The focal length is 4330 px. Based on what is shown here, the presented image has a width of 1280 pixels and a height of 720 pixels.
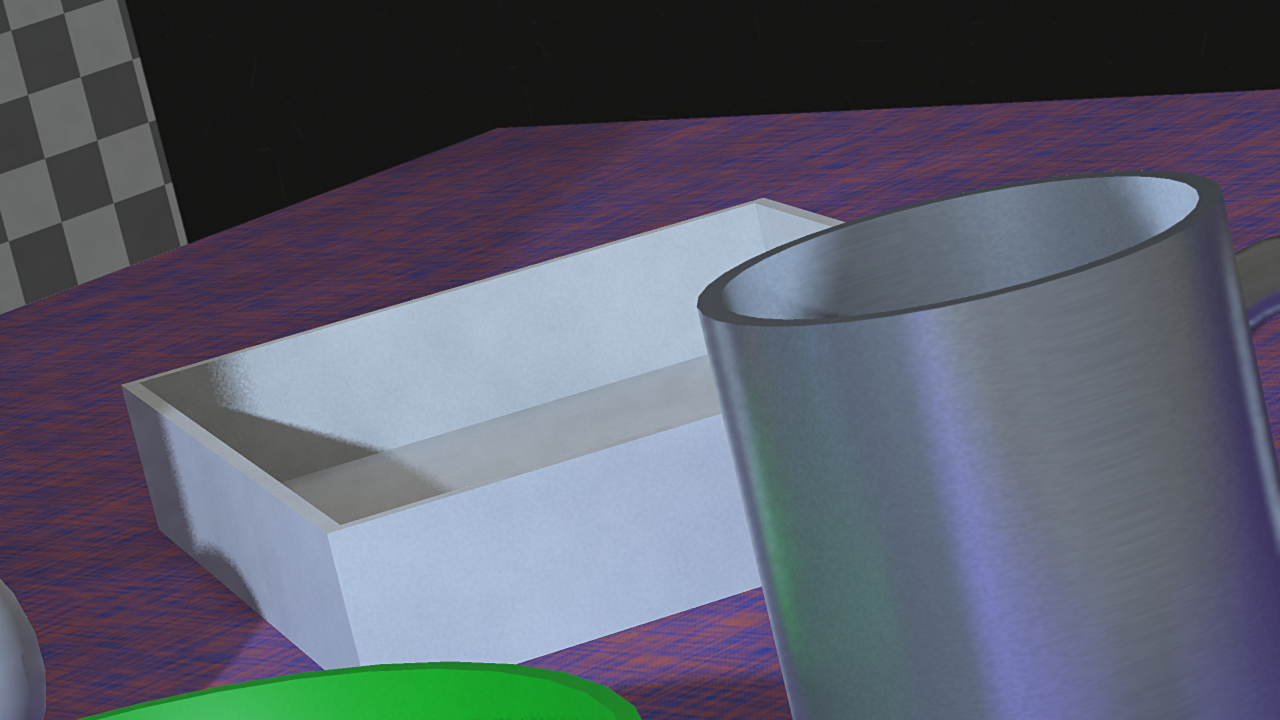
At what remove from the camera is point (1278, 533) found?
1.801 ft

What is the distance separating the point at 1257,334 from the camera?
0.883 metres

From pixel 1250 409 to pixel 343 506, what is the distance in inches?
15.30

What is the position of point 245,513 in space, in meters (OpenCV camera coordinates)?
(-0.076, 0.029, 0.830)

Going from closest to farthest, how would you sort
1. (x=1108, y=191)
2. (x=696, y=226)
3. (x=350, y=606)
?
1. (x=1108, y=191)
2. (x=350, y=606)
3. (x=696, y=226)

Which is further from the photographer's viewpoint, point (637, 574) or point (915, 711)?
point (637, 574)

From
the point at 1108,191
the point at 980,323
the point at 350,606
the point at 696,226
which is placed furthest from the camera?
the point at 696,226

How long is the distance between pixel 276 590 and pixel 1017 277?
0.270 metres

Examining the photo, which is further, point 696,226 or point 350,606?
point 696,226

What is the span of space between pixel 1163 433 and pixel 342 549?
0.258 meters

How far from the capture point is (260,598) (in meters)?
0.841

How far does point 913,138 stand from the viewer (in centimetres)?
118.7

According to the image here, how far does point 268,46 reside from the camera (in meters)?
3.821

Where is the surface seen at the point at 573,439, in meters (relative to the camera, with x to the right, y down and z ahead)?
(-0.014, 0.017, 0.918)

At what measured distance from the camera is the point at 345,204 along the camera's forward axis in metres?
1.297

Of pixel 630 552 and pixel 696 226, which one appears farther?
pixel 696 226

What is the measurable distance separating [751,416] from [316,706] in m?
0.114

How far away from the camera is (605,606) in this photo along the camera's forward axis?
30.55 inches

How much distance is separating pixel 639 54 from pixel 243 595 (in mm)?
3199

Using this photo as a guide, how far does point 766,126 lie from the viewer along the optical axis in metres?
1.260

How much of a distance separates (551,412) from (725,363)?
40.4 cm

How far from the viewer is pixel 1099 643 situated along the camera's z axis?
1.742ft

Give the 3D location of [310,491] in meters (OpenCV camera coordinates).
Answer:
(-0.071, 0.028, 0.927)
